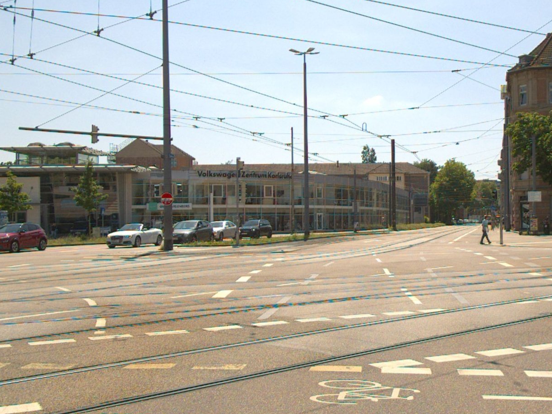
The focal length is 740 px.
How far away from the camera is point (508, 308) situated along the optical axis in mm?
11105

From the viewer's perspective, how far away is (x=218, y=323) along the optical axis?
33.9ft

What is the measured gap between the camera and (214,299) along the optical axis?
533 inches

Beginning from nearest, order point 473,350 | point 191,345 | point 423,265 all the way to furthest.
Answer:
point 473,350, point 191,345, point 423,265

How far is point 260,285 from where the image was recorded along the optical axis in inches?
647

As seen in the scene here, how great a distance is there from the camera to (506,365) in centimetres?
713

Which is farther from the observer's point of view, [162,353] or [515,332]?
[515,332]

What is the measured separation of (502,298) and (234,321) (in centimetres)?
511

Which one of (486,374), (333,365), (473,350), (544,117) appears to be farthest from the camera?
(544,117)

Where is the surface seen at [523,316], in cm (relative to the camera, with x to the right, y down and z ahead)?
(355, 150, 1030)

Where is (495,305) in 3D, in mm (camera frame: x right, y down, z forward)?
(3570, 1532, 11716)

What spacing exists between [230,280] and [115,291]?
10.4ft

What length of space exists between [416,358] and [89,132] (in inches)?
1317

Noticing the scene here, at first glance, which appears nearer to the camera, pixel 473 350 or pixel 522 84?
pixel 473 350

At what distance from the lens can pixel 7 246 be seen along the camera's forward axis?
135 feet

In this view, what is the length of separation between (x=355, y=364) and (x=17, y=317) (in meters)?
6.35

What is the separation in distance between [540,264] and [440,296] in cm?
1020

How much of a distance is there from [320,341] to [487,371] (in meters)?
2.22

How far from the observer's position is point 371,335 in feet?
28.9

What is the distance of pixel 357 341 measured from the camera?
8.47 metres

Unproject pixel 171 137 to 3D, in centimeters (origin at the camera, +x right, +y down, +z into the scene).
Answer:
(-519, -332, 3742)

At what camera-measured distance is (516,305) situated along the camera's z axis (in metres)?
11.5

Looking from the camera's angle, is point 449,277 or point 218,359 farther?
point 449,277
